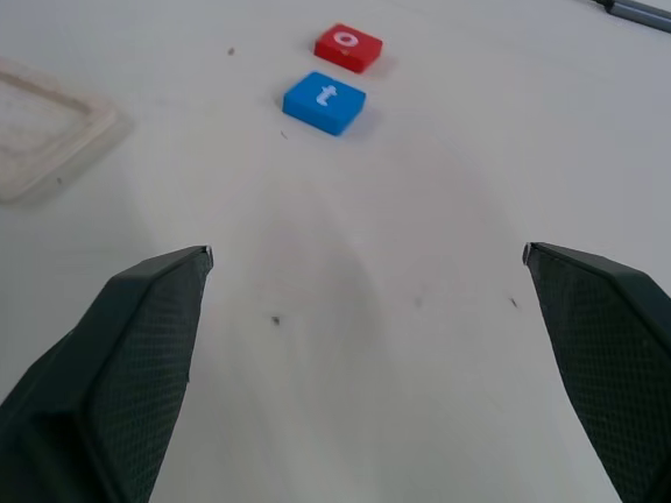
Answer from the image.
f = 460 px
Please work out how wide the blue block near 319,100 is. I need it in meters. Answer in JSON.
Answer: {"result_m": 0.037}
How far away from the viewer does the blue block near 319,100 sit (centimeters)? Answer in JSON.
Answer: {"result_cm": 23.8}
